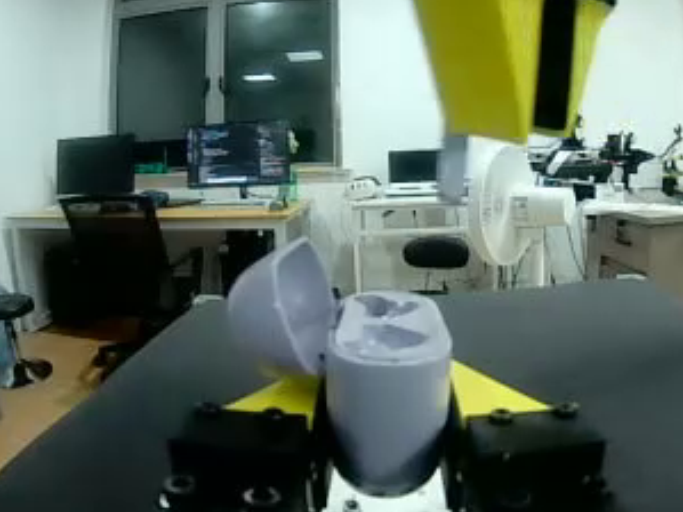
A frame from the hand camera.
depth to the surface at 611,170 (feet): 5.3
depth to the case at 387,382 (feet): 0.3
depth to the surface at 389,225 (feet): 8.4
